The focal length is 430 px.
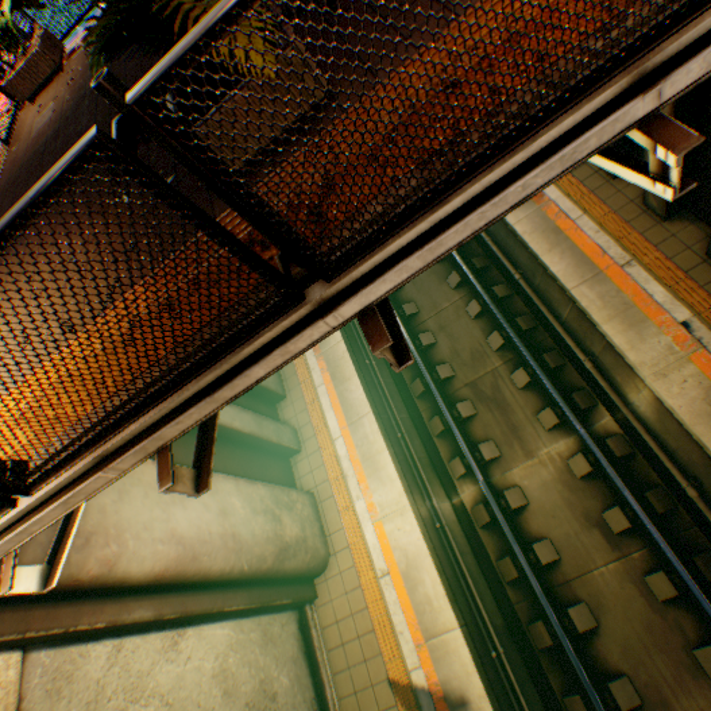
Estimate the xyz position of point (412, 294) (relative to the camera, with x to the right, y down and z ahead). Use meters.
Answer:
(1.48, -1.61, 11.22)

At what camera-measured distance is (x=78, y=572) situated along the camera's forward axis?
15.3ft

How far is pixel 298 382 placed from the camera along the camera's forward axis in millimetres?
10435

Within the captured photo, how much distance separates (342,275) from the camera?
2337 millimetres

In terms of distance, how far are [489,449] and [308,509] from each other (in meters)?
3.78

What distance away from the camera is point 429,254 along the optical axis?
2248 millimetres

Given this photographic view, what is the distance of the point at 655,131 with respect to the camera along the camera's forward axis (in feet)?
7.17

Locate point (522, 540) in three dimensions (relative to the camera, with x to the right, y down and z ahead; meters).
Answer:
(3.05, 3.34, 8.00)

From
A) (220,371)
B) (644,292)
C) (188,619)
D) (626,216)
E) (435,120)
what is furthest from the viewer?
(626,216)

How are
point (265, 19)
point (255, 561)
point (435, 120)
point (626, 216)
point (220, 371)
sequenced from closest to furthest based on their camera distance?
point (265, 19)
point (435, 120)
point (220, 371)
point (255, 561)
point (626, 216)

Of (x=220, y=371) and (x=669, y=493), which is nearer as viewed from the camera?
(x=220, y=371)

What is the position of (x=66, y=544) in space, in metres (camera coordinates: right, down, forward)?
(-2.67, 1.74, 4.09)

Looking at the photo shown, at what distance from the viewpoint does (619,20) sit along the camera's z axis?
75.2 inches

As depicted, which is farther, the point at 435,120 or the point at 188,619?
the point at 188,619

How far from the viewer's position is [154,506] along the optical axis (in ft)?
18.6

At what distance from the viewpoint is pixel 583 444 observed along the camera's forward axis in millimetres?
7908

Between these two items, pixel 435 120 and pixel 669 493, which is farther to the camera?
pixel 669 493

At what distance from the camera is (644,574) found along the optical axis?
6987mm

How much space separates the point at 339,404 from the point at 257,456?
2068 millimetres

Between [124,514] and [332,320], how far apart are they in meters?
4.41

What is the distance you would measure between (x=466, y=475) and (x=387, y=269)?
7.43m

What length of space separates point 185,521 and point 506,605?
5.83 metres

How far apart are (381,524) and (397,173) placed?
283 inches
